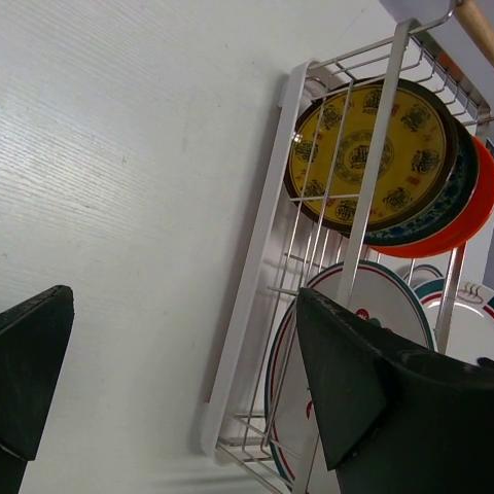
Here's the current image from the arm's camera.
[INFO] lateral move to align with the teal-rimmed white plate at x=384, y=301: Right 15.0 cm
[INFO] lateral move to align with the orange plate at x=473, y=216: Right 26.7 cm
